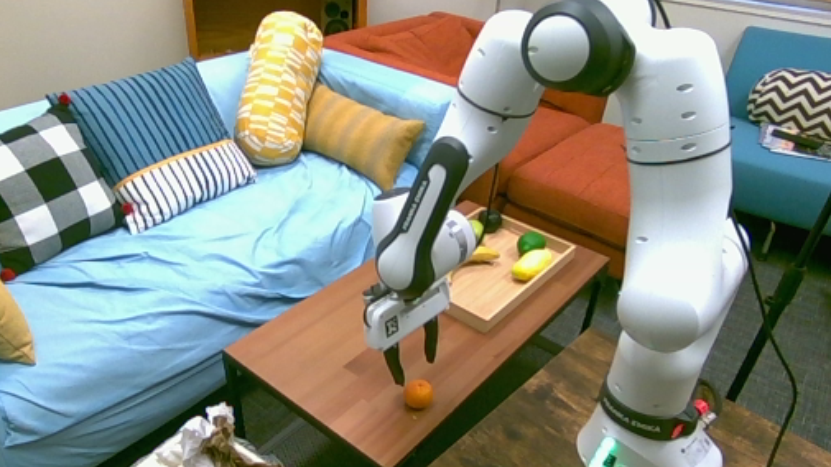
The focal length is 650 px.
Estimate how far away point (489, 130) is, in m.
0.847
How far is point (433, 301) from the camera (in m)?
1.176
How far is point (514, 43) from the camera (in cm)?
78.6
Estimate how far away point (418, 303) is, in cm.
115.1
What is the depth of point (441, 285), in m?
1.182
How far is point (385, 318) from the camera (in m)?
1.091
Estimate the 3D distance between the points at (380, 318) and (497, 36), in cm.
48.0
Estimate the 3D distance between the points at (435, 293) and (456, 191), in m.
0.333
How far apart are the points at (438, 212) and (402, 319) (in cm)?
28.3
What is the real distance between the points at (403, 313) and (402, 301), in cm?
2.5
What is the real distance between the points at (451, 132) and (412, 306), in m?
0.368
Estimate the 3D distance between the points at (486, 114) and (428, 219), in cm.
16.0
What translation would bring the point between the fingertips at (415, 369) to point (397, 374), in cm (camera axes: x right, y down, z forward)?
-3.6, 0.3, -4.0
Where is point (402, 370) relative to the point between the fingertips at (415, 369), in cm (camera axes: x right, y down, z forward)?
-2.8, -0.4, -4.7
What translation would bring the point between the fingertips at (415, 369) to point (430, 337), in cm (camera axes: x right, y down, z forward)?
2.7, -5.8, -0.1
